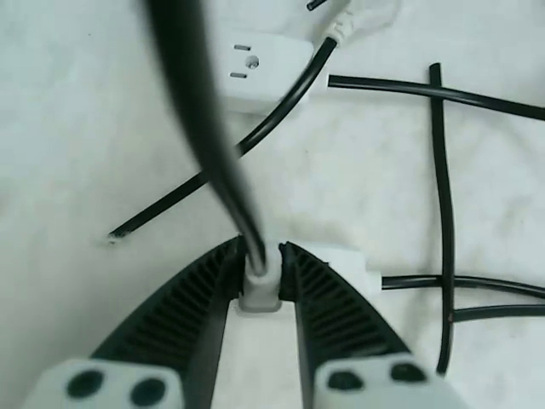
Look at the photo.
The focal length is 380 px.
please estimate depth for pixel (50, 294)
Looks like 16.2cm.
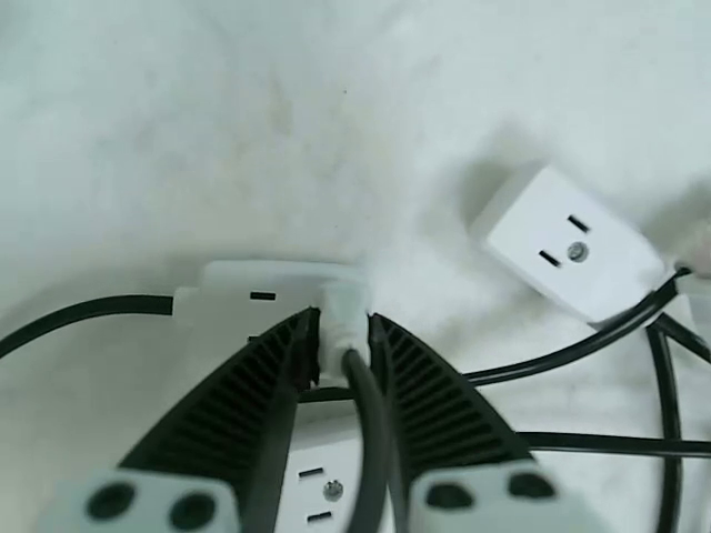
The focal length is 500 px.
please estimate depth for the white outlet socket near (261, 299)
Looks like 14.8cm.
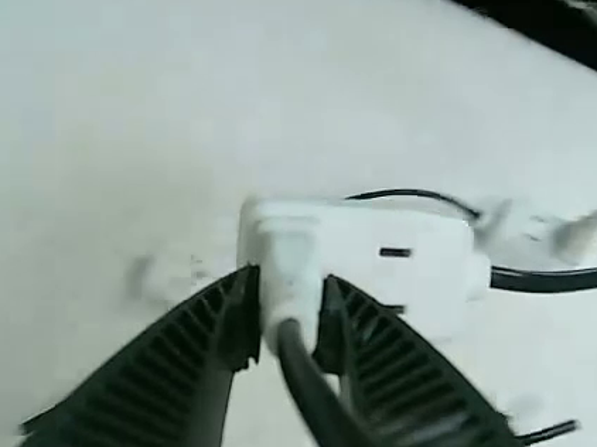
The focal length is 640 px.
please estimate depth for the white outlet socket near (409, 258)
Looks like 16.3cm.
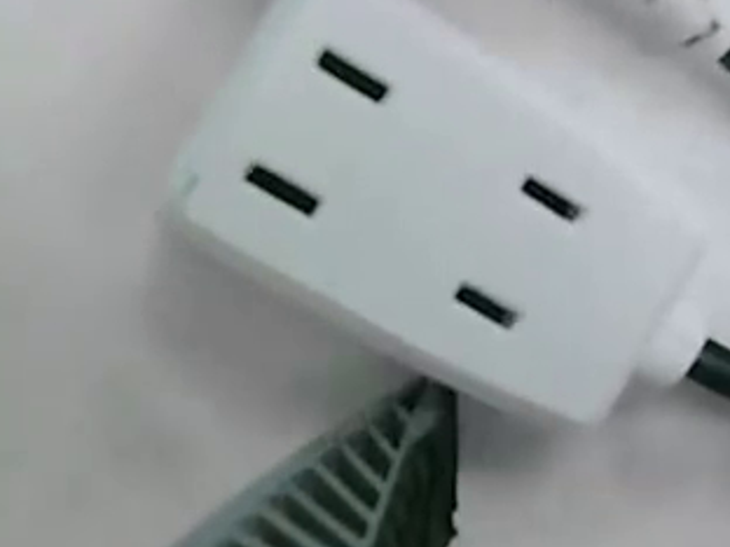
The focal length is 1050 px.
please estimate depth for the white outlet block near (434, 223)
Looks like 9.7cm.
